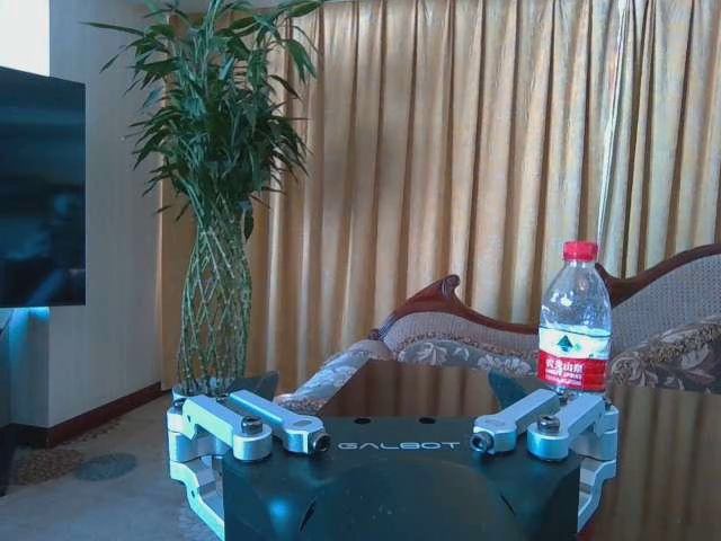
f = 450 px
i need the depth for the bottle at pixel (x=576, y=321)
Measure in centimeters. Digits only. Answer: 43.7
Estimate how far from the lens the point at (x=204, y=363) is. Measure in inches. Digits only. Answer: 79.7
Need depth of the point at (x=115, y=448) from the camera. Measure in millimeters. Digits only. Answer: 2112
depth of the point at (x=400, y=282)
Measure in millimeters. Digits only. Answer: 2504
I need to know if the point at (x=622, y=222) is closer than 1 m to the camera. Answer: No.
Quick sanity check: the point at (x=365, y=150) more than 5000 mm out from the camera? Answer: No.
